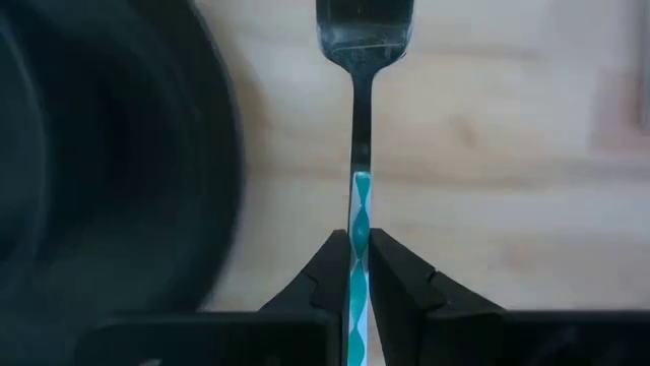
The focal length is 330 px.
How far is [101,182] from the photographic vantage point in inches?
7.05

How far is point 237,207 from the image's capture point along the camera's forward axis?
183 mm

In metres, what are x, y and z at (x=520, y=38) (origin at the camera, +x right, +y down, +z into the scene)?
(0.106, -0.080, 0.178)

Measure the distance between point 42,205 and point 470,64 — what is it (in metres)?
0.25

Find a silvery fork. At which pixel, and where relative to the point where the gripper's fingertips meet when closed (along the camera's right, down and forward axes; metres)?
(363, 42), offset (0.001, -0.062, -0.010)

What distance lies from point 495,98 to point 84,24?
0.22 metres

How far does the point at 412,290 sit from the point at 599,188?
0.19 metres

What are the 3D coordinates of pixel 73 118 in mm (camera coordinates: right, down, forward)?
(-134, -35, 173)

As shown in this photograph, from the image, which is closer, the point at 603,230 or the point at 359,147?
the point at 359,147

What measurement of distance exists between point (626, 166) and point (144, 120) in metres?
0.27

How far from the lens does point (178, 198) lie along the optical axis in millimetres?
179

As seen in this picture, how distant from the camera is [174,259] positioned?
0.18 m

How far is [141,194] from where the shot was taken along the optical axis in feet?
0.59

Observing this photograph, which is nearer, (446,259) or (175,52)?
(175,52)

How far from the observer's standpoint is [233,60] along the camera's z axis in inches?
7.04

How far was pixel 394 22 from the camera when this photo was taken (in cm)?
9.9

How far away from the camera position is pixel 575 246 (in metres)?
0.20

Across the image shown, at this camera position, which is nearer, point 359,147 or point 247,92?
point 359,147
